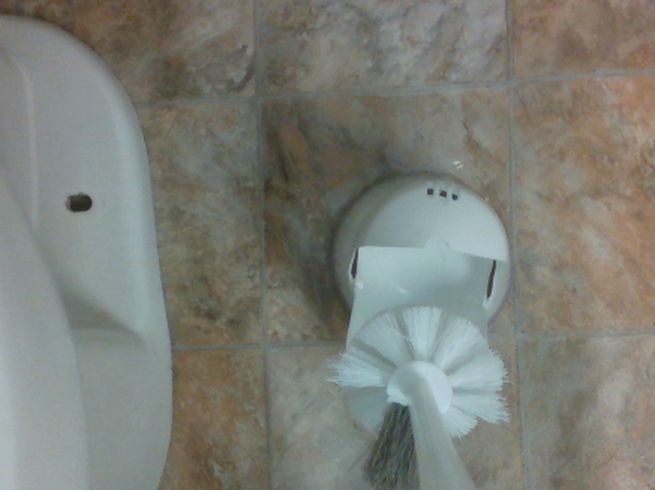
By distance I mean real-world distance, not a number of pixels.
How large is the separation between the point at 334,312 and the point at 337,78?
0.185 meters

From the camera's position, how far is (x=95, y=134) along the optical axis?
71.3cm

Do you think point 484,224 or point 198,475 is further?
point 198,475

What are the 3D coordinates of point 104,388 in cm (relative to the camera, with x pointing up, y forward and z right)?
(-10.2, 63.2, -15.8)

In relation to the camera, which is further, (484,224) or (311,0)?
(311,0)

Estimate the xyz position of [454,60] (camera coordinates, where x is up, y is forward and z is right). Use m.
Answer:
(0.143, 0.720, 0.099)

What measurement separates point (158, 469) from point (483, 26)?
1.411 ft

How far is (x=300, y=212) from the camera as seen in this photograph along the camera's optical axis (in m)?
0.720

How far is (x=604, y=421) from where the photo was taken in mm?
694

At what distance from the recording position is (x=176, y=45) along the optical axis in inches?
28.88

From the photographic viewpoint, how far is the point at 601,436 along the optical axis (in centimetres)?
69.3

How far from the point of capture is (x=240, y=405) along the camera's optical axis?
28.07 inches

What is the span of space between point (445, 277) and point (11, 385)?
0.279 metres

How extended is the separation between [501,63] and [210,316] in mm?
301

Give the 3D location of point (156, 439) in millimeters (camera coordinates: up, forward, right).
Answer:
(-152, 698, -133)

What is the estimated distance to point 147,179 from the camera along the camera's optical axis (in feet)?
2.376

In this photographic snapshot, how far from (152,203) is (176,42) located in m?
0.130

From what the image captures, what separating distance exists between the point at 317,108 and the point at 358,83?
38mm

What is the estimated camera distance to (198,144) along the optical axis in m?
0.729

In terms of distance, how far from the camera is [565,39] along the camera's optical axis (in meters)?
0.714
